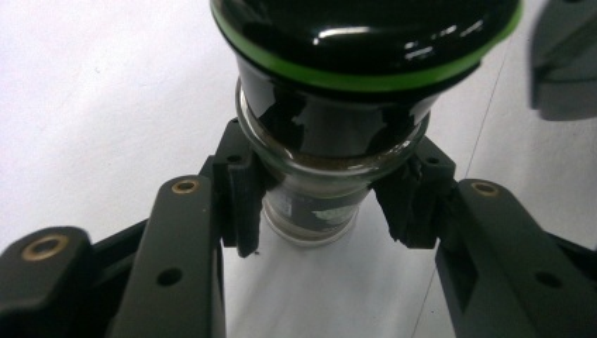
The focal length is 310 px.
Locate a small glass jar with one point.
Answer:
[310, 211]

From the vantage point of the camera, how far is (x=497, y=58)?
0.175 m

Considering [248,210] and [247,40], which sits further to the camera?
[248,210]

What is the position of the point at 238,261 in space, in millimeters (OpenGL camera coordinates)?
(-25, -38, -125)

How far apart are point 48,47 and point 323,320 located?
0.659ft

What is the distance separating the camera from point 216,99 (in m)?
0.158

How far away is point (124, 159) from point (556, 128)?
8.50 inches

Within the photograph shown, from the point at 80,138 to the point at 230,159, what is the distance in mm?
123

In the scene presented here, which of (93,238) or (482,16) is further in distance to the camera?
(93,238)

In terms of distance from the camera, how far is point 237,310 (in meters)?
0.118

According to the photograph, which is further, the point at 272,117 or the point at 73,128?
the point at 73,128

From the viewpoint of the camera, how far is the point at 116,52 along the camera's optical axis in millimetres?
168

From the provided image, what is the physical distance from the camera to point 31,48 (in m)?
0.167

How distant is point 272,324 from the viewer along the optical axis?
116 mm

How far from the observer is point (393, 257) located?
12.8cm

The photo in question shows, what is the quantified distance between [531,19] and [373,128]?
217mm

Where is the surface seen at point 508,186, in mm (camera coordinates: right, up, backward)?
(99, -8, -142)

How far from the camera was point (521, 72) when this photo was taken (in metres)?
0.171
